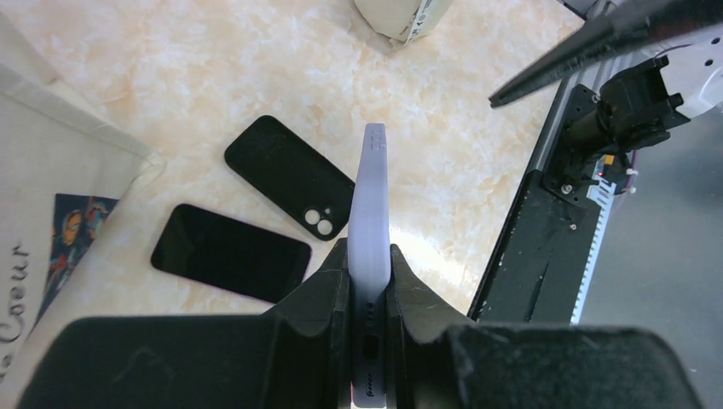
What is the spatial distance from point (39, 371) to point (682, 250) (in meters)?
0.714

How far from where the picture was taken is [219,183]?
1.287 ft

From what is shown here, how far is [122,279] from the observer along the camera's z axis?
0.346 meters

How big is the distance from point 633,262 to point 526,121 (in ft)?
0.812

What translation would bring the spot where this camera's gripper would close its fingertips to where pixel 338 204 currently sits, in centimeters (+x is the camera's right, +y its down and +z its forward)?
(-3.2, -2.0, 27.0)

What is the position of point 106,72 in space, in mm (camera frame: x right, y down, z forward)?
(-279, -141, 389)

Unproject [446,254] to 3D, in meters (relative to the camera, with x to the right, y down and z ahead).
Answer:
(0.095, 0.060, 0.444)

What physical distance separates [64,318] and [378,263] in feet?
1.196

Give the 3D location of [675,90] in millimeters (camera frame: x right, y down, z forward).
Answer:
(321, -118, 379)

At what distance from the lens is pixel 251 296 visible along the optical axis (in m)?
0.367

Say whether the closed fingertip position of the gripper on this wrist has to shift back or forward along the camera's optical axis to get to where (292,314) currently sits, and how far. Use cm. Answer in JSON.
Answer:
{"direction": "back", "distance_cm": 7.1}

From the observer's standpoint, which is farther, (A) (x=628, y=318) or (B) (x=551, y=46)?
(B) (x=551, y=46)

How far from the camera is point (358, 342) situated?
103 millimetres

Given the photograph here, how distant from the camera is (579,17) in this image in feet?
2.041

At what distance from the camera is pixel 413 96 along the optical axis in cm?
48.9

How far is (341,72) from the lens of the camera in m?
0.468

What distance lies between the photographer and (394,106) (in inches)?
18.75

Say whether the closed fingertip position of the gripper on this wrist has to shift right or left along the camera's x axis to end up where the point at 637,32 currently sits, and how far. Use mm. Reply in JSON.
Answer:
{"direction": "right", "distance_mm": 87}

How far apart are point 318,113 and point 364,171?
1.055 feet

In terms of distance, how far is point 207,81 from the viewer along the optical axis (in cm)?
41.7

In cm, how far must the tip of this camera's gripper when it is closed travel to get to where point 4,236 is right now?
19.1

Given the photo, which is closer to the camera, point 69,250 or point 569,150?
point 69,250

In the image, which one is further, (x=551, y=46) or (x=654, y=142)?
(x=551, y=46)

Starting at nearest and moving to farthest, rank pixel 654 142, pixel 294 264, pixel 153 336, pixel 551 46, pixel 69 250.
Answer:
pixel 153 336, pixel 69 250, pixel 294 264, pixel 654 142, pixel 551 46

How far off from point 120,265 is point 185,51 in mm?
246

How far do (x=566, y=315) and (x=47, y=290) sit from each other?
20.22 inches

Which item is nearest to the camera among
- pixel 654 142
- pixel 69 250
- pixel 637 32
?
pixel 637 32
